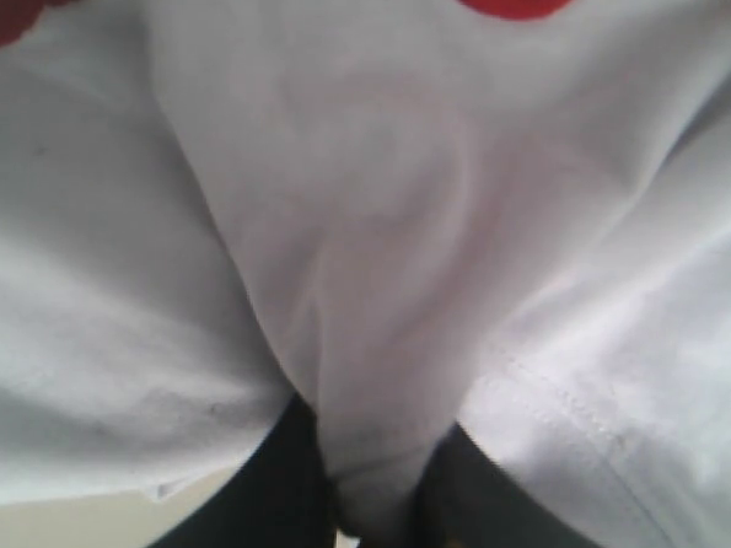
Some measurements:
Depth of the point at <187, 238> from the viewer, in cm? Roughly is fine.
Estimated at 11 centimeters.
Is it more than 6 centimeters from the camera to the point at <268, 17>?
Yes.
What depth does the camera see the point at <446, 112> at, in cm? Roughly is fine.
Approximately 11 centimeters.
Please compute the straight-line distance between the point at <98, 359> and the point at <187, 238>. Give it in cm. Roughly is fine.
I'd say 3 centimeters.
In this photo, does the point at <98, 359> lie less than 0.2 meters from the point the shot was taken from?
Yes.
